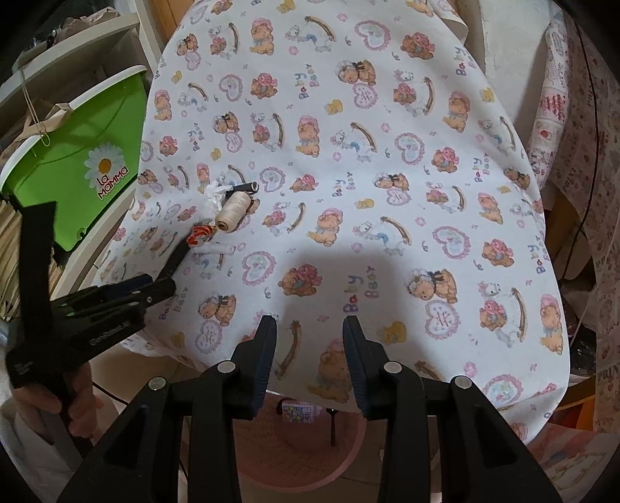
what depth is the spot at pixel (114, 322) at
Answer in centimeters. 11.0 cm.
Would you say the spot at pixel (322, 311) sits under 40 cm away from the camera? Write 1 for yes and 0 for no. 1
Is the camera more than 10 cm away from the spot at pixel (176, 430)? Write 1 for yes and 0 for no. 0
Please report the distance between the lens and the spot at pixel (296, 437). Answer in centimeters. 42.7 cm.
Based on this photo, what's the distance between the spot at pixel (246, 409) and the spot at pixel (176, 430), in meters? 0.025 m.
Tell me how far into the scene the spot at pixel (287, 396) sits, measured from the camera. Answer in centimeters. 13.9 cm.
